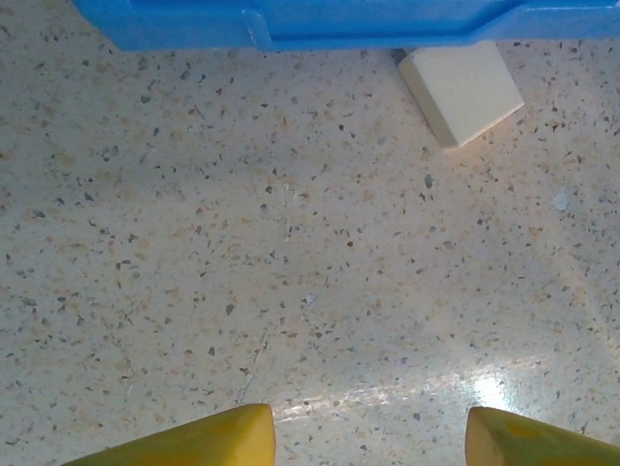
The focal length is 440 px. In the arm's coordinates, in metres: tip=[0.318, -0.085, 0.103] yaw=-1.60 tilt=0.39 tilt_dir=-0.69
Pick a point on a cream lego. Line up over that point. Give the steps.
Cream lego: at (460, 93)
Going straight down, the gripper lands at: (314, 315)
Offset right in the image: about 0.053 m
Offset up in the image: about 0.086 m
Image right, in the arm's axes = (cos(yaw), sin(yaw)) = (cos(-1.60), sin(-1.60)) = (-0.029, -1.000)
Image up, in the arm's axes = (-sin(yaw), cos(yaw)) = (1.000, -0.029)
Move = offset right * image right + offset up * image up = 0.053 * (-0.029, -1.000) + 0.086 * (1.000, -0.029) = (0.084, -0.055) m
Target = tip + move = (0.318, -0.085) + (0.084, -0.055) = (0.402, -0.140) m
Distance to move = sqrt(0.084^2 + (-0.055)^2) = 0.100 m
Lined up already (within 0.02 m)? 0.100 >= 0.02, so no
